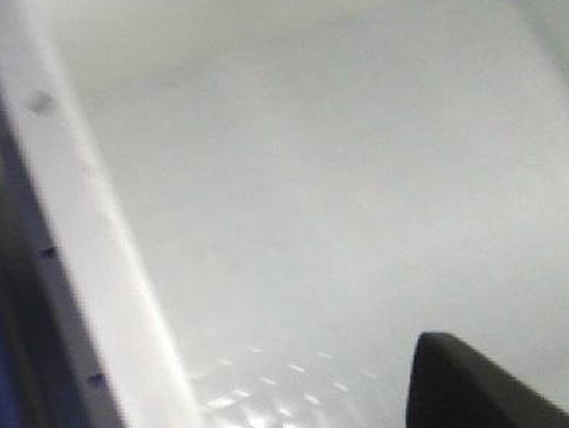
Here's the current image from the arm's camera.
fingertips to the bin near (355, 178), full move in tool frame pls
4.1 in right / 2.9 in down / 12.2 in forward
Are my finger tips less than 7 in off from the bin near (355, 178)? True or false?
false
